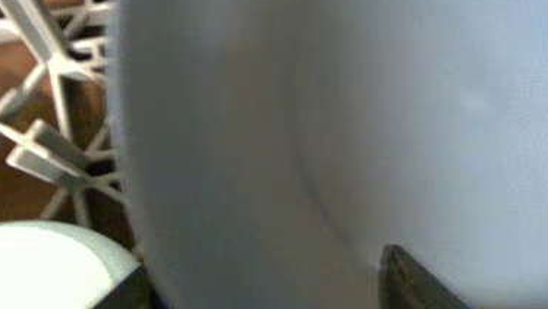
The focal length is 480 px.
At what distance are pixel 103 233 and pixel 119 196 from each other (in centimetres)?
1.6

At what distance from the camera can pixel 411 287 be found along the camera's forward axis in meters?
0.08

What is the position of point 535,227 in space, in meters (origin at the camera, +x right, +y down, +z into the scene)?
(0.077, 0.021, 0.143)

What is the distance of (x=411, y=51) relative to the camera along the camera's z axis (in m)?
0.15

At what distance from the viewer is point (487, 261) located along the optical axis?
0.14 metres

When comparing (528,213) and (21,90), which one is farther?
(21,90)

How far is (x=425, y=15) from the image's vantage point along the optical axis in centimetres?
14.9

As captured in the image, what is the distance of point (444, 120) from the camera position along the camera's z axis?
5.73 inches

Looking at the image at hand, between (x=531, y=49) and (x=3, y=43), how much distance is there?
20.8cm

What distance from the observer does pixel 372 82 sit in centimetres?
14.4

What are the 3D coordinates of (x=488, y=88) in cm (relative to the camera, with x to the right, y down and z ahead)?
(6.7, -2.1, 14.8)

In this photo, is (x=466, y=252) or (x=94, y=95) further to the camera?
(x=94, y=95)

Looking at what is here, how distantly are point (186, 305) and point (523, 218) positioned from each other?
106 mm

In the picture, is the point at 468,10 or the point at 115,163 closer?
the point at 468,10

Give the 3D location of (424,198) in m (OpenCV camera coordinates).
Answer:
(0.044, 0.013, 0.141)

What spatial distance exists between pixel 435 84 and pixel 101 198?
0.14 meters

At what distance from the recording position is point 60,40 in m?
0.19

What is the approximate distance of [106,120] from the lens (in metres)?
0.20

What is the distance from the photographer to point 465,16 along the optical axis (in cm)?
15.1

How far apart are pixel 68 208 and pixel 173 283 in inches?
5.00

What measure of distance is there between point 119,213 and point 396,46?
129 mm
